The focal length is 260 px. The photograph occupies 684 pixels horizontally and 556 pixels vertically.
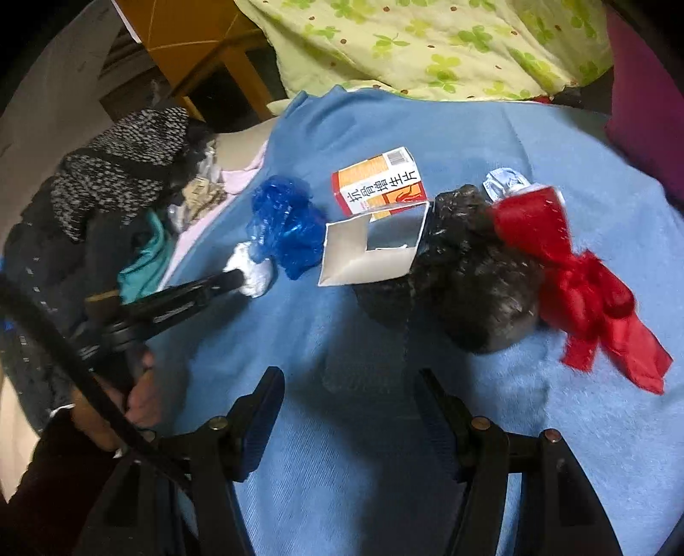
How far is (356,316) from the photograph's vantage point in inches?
7.81

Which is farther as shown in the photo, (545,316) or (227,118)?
(227,118)

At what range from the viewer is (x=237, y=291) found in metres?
0.28

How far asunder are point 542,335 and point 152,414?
0.992ft

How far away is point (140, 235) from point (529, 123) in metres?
0.78

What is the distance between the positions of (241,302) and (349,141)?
1.136ft

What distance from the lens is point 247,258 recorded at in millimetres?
246

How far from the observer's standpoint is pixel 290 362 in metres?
0.20

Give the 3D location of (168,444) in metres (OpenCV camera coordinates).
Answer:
(-0.061, 0.049, 0.065)

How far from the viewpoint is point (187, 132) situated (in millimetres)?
626

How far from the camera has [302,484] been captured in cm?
13.9

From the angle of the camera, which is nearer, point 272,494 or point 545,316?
point 545,316

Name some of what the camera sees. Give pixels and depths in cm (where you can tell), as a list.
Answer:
- black plastic bag [470,274]: 10.6 cm
- wooden chair [200,51]
- crumpled blue plastic bag [288,223]: 21.1 cm
- open white carton [372,248]
- red plastic bag [577,282]
- blanket [342,471]: 13.6 cm

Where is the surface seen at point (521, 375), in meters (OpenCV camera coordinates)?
(0.098, 0.041, 0.119)

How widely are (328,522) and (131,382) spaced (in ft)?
0.59

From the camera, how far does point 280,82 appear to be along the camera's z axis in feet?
2.38

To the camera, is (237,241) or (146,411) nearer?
(146,411)

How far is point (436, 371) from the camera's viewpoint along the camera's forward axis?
0.15 meters
